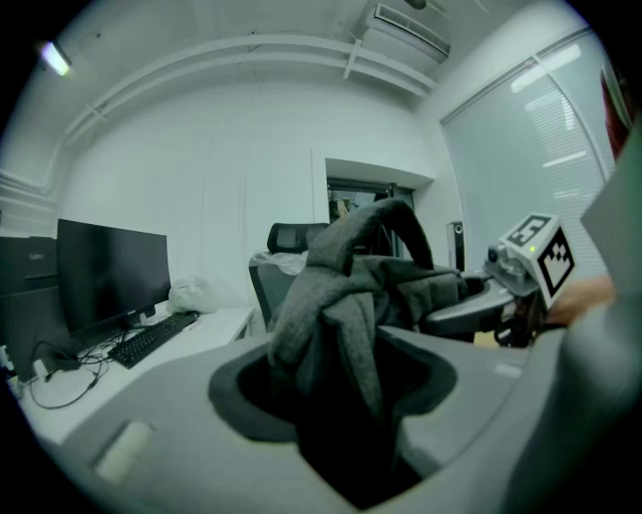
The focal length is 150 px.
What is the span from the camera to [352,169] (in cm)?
112.5

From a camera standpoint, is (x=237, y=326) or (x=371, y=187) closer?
(x=237, y=326)

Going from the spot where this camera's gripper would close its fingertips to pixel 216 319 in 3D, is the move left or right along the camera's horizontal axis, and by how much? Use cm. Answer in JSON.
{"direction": "left", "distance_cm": 56.5}

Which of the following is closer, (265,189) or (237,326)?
(237,326)

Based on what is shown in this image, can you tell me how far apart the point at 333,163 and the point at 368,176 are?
38.2cm

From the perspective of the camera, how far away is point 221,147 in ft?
2.74

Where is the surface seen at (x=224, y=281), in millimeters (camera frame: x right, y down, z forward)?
(-654, 167, 865)

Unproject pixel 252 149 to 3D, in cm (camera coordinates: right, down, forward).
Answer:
(-52.0, -75.9, 88.5)

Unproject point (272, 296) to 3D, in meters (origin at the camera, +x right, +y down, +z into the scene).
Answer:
(-0.239, 0.185, 0.648)

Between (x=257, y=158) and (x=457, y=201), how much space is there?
1.64 metres

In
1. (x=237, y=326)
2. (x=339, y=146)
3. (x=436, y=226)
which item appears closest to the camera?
(x=237, y=326)

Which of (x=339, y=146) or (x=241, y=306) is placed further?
(x=339, y=146)

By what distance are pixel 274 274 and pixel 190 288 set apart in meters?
0.52

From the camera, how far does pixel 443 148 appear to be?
1.03 metres

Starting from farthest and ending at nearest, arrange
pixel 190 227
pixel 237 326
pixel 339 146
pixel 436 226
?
pixel 436 226, pixel 339 146, pixel 190 227, pixel 237 326

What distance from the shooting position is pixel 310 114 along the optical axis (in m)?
0.97

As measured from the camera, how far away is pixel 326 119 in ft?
3.25

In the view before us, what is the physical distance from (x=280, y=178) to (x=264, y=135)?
1.311ft

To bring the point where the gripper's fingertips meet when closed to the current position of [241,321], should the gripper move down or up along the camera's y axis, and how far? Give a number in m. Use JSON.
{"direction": "down", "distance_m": 0.265}

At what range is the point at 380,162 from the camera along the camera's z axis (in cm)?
108.1

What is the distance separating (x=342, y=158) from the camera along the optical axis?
3.310ft

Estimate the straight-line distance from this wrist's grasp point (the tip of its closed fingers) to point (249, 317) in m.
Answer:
0.81

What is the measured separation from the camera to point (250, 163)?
0.89 metres

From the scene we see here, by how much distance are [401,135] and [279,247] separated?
1561 mm

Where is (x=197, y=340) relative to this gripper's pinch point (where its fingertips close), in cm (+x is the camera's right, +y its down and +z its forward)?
(-48.4, 26.3, 30.7)

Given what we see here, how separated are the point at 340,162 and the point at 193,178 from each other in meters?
1.09

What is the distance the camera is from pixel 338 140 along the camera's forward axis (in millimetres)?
1010
